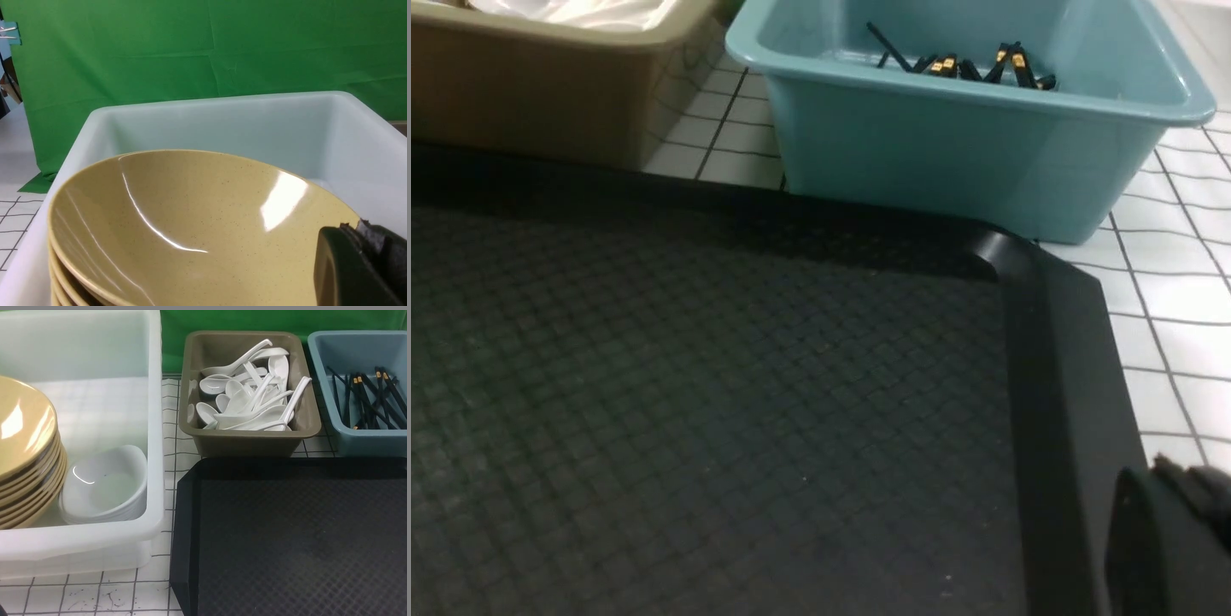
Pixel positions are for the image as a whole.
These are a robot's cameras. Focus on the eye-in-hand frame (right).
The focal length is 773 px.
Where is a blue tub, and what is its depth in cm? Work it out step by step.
Position in the image: (966, 145)
Edge pixels: (775, 123), (1206, 123)
Apparent size = 1206 − 775 = 431 px
True size ≈ 20.4 cm
Distance = focal length × true size / apparent size = 773 × 20.4 / 431 = 36.6 cm
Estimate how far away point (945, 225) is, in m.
0.409
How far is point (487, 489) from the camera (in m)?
0.262
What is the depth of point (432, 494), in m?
0.258
